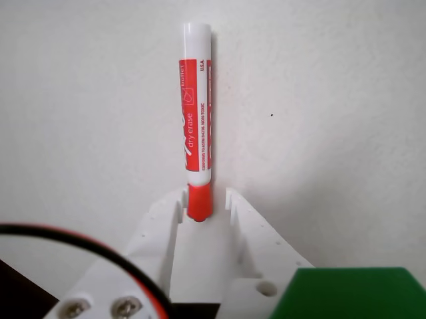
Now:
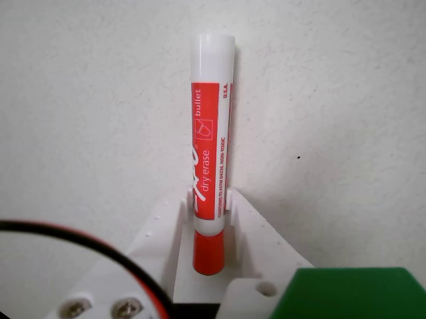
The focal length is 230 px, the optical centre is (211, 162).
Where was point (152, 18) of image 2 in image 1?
[146, 17]
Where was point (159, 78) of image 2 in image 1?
[154, 66]
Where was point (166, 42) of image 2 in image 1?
[158, 36]
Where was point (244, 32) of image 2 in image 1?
[220, 23]
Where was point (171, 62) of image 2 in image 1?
[163, 52]
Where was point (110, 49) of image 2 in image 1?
[114, 45]
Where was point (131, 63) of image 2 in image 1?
[131, 55]
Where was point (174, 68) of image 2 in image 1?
[166, 57]
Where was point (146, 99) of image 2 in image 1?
[144, 85]
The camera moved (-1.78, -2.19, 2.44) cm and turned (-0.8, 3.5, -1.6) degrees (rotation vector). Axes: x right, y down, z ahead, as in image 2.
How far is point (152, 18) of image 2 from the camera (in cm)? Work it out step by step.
In image 1: (146, 17)
Lens distortion: small
Corrected for the turn = (146, 17) rotated by (0.8, -3.5, 1.6) degrees = (134, 8)
Disparity in x = 134 - 152 = -18 px
Pixels from centre = 134 - 211 = -77 px
Depth = (focal length × move right - pixels from centre × move ahead) / disparity = (230 × (-1.78) - (-77) × 2.44) / (-18) = (-409.4 - (-187.88)) / (-18) = -221.52 / (-18) = 12.3 cm
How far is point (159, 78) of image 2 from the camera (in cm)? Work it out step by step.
In image 1: (154, 66)
Lens distortion: small
Corrected for the turn = (154, 66) rotated by (0.8, -3.5, 1.6) degrees = (141, 59)
Disparity in y = 59 - 78 = -19 px
Pixels from centre = 59 - 162 = -103 px
Depth = (focal length × move down - pixels from centre × move ahead) / disparity = (230 × (-2.19) - (-103) × 2.44) / (-19) = (-503.7 - (-251.32)) / (-19) = -252.38 / (-19) = 13.3 cm
